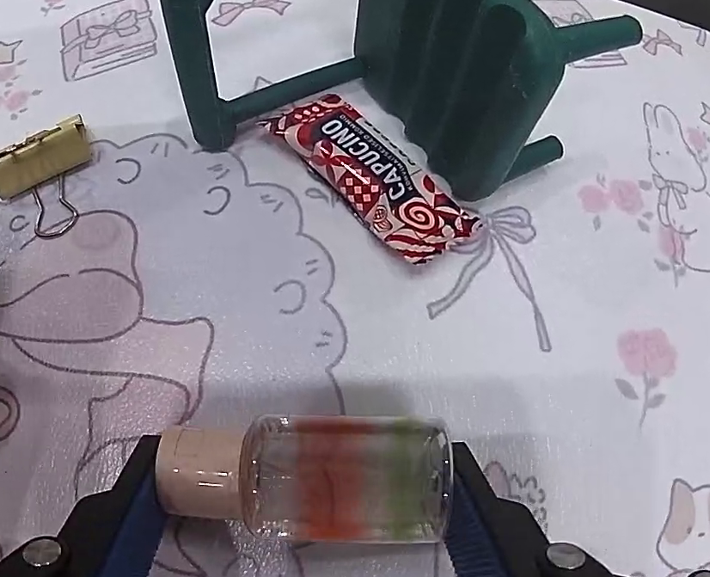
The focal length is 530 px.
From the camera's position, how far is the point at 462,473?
10.0cm

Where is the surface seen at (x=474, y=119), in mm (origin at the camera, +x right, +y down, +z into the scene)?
(29, -40, 121)

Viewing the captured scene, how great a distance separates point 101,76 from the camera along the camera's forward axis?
0.157m

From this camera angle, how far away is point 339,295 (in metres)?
0.137

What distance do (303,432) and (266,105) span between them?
0.096m

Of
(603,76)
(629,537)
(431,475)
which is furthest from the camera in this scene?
(603,76)

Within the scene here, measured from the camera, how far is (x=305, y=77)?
0.496 ft

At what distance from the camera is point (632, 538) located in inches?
4.77

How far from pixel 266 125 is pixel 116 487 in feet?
0.342

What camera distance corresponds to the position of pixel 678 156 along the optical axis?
0.564 ft

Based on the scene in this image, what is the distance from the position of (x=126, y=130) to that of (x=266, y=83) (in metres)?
0.047

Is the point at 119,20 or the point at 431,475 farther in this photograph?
the point at 119,20

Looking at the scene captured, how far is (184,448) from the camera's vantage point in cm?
9.8

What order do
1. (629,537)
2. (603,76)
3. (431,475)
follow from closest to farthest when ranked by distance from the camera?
(431,475) → (629,537) → (603,76)

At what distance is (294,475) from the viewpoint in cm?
9.4

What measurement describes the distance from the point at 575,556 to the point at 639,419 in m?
0.076

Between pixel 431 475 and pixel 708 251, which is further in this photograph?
pixel 708 251

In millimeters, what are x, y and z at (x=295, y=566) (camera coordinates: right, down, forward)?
(-13, 65, 112)

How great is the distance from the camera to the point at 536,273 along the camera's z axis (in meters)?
0.146

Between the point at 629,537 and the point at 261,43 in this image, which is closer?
the point at 629,537

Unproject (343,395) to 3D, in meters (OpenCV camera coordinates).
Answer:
(-0.003, 0.026, 0.128)

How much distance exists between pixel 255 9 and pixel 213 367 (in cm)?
13.3

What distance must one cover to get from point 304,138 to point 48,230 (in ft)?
0.259
